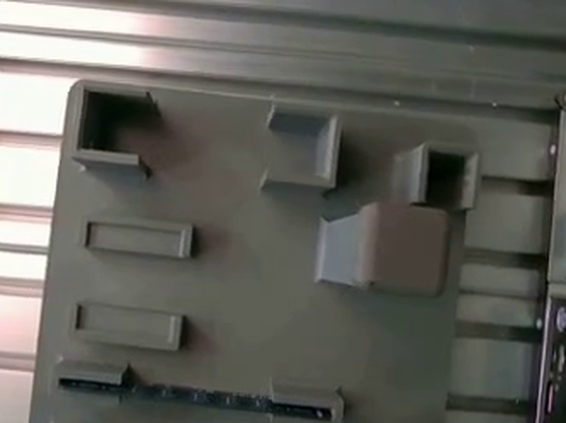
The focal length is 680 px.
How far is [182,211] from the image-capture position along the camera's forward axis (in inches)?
13.93

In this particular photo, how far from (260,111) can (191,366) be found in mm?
140

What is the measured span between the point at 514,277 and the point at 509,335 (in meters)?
0.031

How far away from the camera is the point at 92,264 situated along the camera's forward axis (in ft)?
1.135

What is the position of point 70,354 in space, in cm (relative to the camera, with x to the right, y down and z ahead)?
(-11.1, 7.5, 34.1)

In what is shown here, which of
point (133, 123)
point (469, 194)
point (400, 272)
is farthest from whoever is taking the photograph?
point (133, 123)

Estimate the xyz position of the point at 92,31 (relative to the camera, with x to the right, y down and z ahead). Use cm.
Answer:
(-10.4, -9.8, 36.2)

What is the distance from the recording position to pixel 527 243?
14.89 inches

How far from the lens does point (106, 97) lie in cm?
32.8

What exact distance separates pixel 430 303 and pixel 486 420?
2.80 inches

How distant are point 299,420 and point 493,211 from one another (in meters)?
0.155

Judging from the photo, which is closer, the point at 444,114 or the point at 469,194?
the point at 469,194

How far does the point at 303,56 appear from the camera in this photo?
37.2 cm

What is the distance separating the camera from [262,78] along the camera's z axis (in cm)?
36.9

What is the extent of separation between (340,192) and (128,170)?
11.2 centimetres

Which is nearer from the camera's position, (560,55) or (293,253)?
(293,253)

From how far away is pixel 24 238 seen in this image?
351 mm

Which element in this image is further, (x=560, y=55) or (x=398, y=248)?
(x=560, y=55)

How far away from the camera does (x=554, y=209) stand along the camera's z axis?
37.0cm

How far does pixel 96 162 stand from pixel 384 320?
171 millimetres

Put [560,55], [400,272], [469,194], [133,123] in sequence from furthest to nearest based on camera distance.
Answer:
[560,55] > [133,123] > [469,194] > [400,272]

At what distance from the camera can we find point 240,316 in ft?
1.159

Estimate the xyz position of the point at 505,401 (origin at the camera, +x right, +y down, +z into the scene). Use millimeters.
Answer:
(121, 104, 376)
